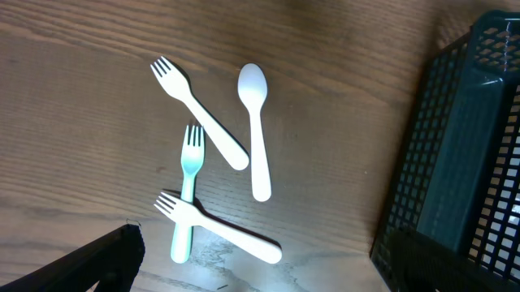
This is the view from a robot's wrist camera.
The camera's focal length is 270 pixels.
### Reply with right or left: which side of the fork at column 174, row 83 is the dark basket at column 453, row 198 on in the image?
right

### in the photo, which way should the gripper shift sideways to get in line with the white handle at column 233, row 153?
left

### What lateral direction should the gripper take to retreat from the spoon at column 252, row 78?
right

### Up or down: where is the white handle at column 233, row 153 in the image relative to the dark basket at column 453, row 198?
up

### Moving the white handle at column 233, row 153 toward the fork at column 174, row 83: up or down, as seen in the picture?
up

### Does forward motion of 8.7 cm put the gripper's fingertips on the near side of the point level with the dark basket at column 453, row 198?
yes

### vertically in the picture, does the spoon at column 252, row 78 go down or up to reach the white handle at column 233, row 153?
down

